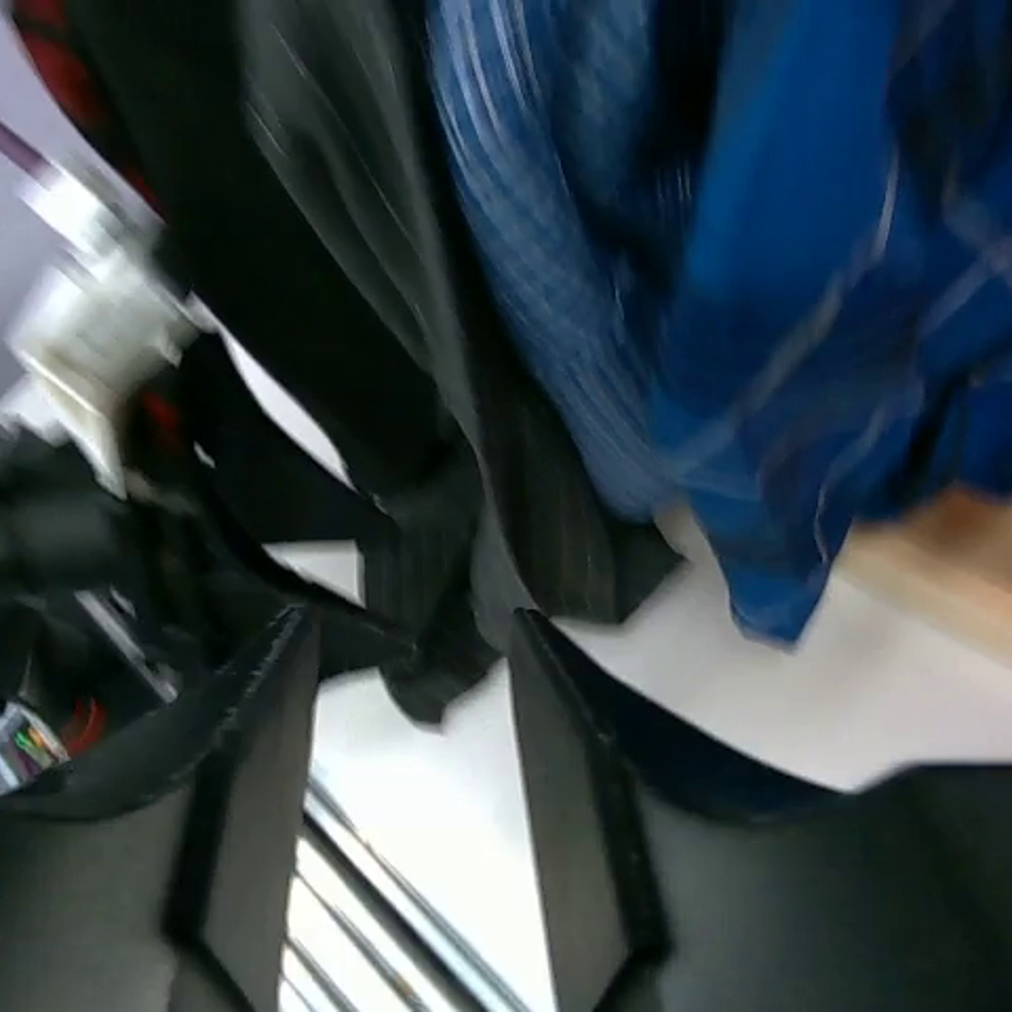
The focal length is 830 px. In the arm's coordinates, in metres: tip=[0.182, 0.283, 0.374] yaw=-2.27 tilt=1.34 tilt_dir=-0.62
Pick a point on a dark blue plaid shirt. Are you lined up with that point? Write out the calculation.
Dark blue plaid shirt: at (781, 230)
Going straight down, the gripper lands at: (614, 825)
Error right in the image ≈ 0.070 m
Error up in the image ≈ 0.051 m
Image right, in the arm's axes = (cos(yaw), sin(yaw)) = (cos(-2.27), sin(-2.27)) = (-0.644, -0.765)
Image up, in the arm's axes = (-sin(yaw), cos(yaw)) = (0.765, -0.644)
Move = error right × image right + error up × image up = 0.070 × (-0.644, -0.765) + 0.051 × (0.765, -0.644) = (-0.006, -0.086) m
Target = tip + move = (0.182, 0.283) + (-0.006, -0.086) = (0.176, 0.197) m
Length of the move = √((-0.006)² + (-0.086)²) = 0.086 m
Lined up (within 0.02 m)? 0.086 ≥ 0.02, so no
